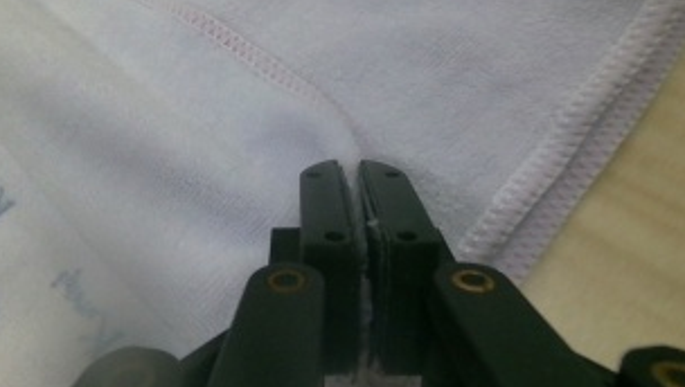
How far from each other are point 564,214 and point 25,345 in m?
0.12

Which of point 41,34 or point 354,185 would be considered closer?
point 354,185

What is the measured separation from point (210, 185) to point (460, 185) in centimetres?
5.6

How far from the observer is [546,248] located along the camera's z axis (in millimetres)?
101

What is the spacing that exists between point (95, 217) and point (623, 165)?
0.12 m

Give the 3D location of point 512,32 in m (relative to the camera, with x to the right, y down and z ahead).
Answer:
(0.039, -0.037, 0.115)

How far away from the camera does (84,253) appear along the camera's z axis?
0.384ft

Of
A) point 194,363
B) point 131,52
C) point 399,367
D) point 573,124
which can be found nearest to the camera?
point 194,363

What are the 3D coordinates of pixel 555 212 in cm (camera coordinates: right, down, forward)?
(4.2, 0.4, 10.1)

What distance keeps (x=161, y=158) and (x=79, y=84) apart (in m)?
0.04

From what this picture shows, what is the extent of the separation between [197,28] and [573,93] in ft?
0.34

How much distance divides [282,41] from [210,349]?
93 mm

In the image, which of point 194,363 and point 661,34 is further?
point 661,34

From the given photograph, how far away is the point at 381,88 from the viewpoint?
118mm

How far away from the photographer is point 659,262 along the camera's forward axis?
11.8 cm

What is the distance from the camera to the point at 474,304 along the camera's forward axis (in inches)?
2.62

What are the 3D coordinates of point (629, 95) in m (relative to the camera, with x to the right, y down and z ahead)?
(0.059, -0.020, 0.105)

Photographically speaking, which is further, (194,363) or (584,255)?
(584,255)

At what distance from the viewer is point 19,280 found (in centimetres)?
11.4

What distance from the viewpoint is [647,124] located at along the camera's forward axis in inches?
4.13

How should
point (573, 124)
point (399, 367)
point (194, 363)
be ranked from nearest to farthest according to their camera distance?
point (194, 363)
point (399, 367)
point (573, 124)

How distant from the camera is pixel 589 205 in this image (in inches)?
4.14

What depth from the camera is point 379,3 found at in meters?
0.13
